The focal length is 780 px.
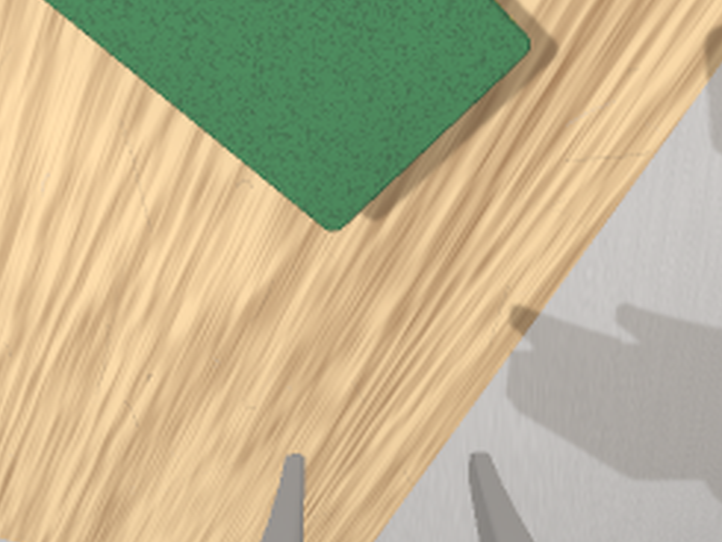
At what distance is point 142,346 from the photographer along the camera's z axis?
0.26m

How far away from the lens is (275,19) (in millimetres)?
186

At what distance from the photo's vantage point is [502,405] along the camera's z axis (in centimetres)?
28.4

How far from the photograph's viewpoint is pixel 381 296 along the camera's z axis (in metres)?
0.26
